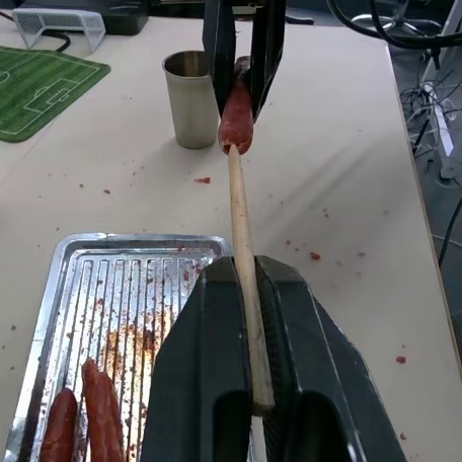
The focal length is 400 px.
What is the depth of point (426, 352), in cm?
25.6
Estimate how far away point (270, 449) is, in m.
0.069
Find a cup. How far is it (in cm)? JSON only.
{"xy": [191, 97], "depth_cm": 37.5}
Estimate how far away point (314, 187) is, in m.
0.373
